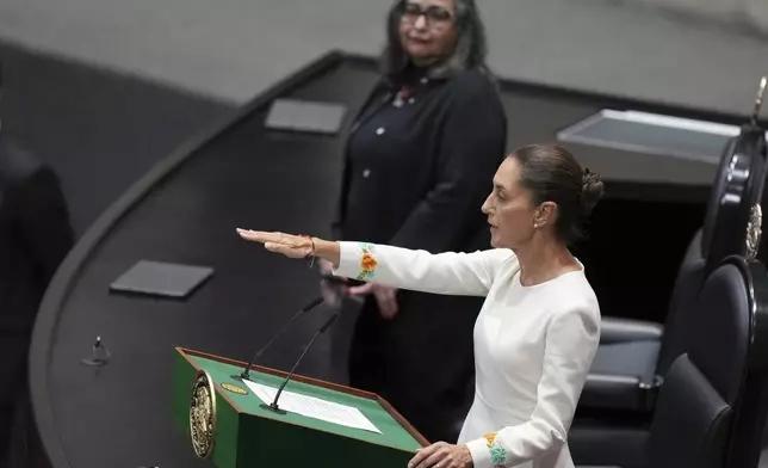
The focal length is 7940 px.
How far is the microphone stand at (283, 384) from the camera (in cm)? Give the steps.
Edge pixels: (337, 314), (269, 409)
Actual size parallel to the image plane ≈ 25.8 cm
Apparent size = sqrt((337 - 269)^2 + (409 - 314)^2) = 117 px
Distance from the camera = focal length * actual size / apparent size = 7940 * 25.8 / 117 = 1750.9 cm
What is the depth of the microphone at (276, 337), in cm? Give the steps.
Edge pixels: (319, 296), (240, 377)
Actual size parallel to the image plane ≈ 25.3 cm
Apparent size = sqrt((319 - 240)^2 + (377 - 296)^2) = 113 px
Distance from the camera = focal length * actual size / apparent size = 7940 * 25.3 / 113 = 1777.7 cm
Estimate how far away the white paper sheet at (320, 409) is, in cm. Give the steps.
Edge pixels: (242, 380), (381, 433)
Actual size parallel to the image plane ≈ 33.2 cm
Apparent size = sqrt((381 - 242)^2 + (433 - 380)^2) = 149 px
Distance from the camera = focal length * actual size / apparent size = 7940 * 33.2 / 149 = 1769.2 cm
